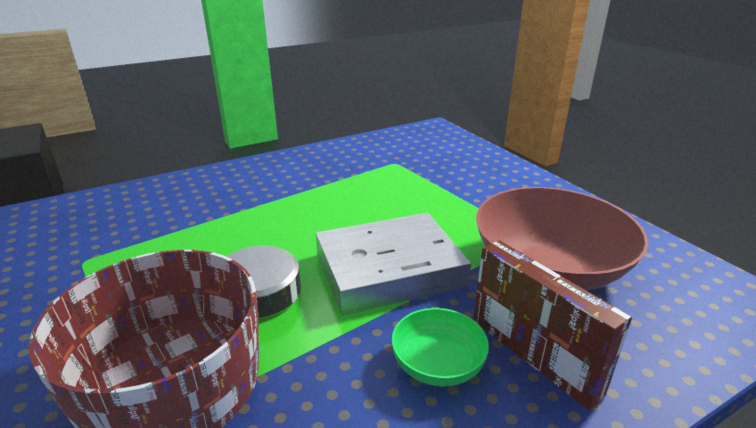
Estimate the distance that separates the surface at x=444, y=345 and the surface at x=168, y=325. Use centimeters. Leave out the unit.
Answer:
26.1
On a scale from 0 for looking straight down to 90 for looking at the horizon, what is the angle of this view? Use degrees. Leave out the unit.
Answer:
60
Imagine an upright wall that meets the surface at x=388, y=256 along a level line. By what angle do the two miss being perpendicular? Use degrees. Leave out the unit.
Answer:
4
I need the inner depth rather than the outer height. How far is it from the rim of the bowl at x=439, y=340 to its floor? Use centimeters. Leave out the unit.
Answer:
2.0
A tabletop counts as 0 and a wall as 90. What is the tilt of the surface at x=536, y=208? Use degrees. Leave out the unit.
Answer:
60
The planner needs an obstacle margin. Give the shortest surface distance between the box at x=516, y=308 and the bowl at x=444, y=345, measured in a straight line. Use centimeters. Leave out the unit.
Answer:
2.1
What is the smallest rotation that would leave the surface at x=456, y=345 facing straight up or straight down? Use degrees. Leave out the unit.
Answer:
0
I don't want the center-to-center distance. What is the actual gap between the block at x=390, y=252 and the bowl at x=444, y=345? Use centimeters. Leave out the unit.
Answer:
4.4
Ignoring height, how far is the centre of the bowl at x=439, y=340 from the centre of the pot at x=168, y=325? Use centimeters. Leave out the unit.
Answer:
22.9
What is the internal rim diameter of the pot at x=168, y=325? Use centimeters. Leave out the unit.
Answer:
15.4
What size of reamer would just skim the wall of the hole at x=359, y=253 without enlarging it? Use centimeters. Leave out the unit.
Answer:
1.6
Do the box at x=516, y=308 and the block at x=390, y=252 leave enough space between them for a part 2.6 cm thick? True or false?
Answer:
True.
